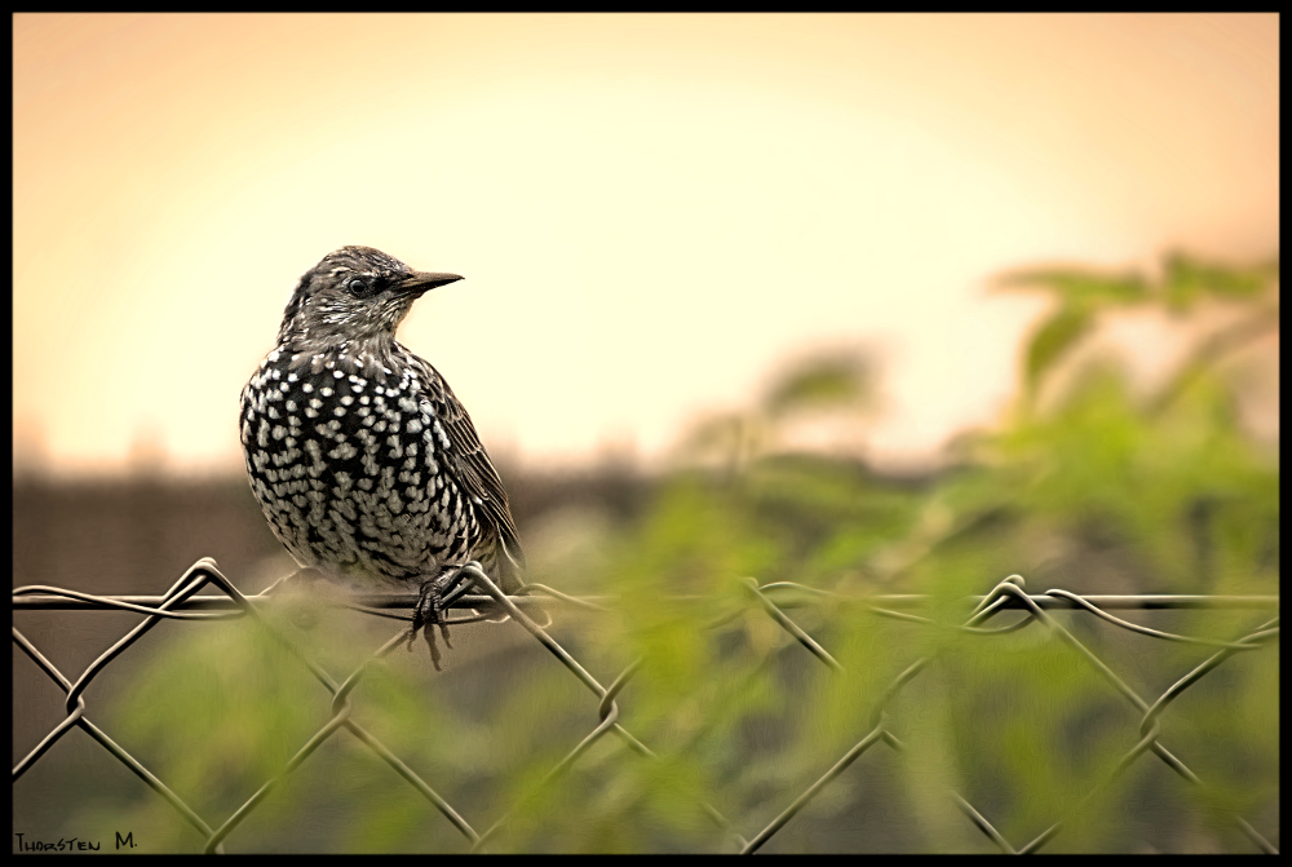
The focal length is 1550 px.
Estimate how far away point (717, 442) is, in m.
0.25
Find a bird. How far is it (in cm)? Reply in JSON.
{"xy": [372, 443], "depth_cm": 53.0}
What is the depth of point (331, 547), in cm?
54.6
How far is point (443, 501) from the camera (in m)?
0.55
